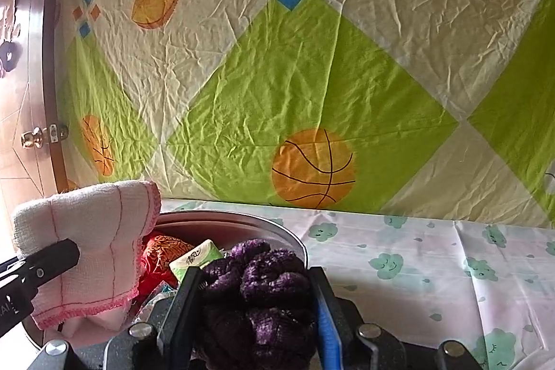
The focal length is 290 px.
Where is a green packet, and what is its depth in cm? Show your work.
Pixel: (202, 254)
Endpoints: (173, 273), (216, 247)
Size in the image = √((216 − 173)² + (273 − 247)²) = 50 px
Real size ≈ 4.9 cm
Depth = focal length × real size / size in the image = 290 × 4.9 / 50 = 28.4 cm
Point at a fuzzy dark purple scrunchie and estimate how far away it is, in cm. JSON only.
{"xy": [258, 316], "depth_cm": 9.4}
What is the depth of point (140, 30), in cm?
52.3
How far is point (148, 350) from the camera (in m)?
0.069
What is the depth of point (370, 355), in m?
0.065
